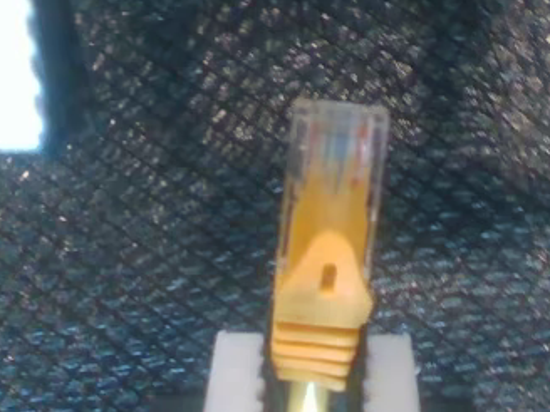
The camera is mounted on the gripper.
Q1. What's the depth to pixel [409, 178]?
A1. Around 392 mm.

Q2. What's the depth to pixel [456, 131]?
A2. Around 392 mm.

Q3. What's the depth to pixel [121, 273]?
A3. Around 400 mm.

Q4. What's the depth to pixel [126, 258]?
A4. Around 401 mm.

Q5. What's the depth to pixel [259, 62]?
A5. Around 403 mm.

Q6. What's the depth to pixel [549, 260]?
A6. Around 382 mm.

